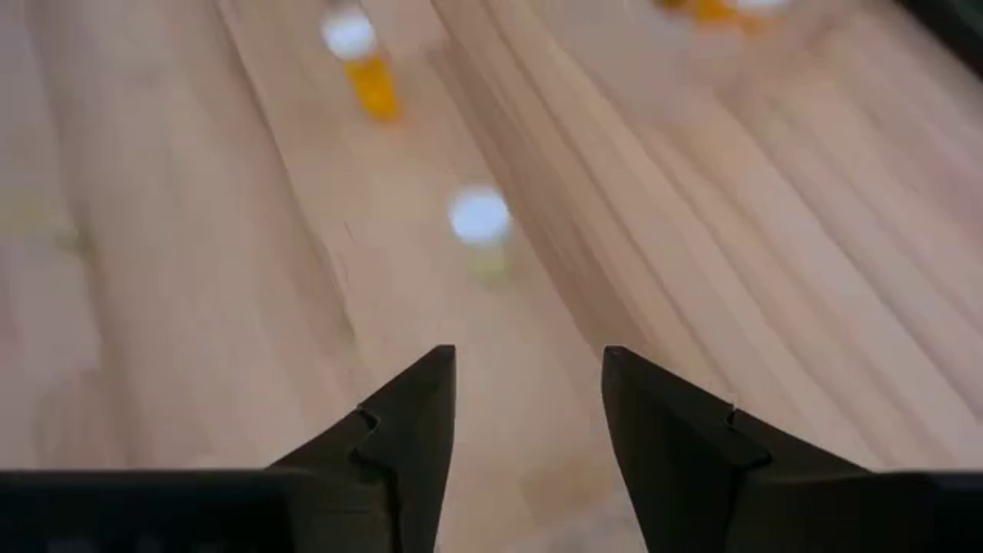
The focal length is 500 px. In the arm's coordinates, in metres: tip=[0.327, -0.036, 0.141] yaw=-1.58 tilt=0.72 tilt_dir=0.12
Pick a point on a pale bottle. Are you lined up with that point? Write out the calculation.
Pale bottle: pixel (479, 223)
Spot straight below the gripper: (548, 419)
Gap right in the image ≈ -0.026 m
Gap up in the image ≈ 0.078 m
Image right, in the arm's axes = (cos(yaw), sin(yaw)) = (cos(-1.58), sin(-1.58)) = (-0.009, -1.000)
Image up, in the arm's axes = (-sin(yaw), cos(yaw)) = (1.000, -0.009)
Move = gap right × image right + gap up × image up = -0.026 × (-0.009, -1.000) + 0.078 × (1.000, -0.009) = (0.078, 0.025) m
Target = tip + move = (0.327, -0.036) + (0.078, 0.025) = (0.405, -0.011) m
Distance to move = √(0.078² + 0.025²) = 0.082 m
Lined up (within 0.02 m)? 0.082 ≥ 0.02, so no
